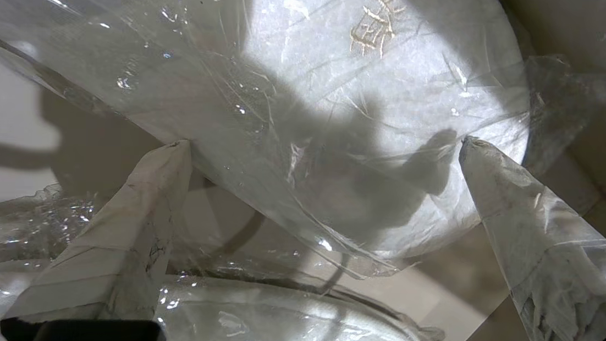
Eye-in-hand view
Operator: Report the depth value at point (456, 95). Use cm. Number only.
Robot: 13.9
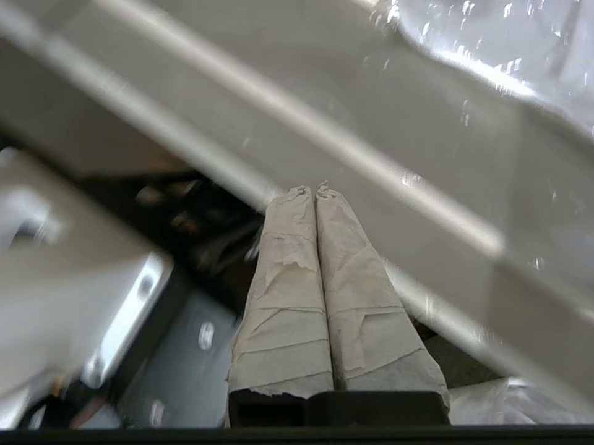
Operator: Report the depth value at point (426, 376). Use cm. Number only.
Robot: 7.5
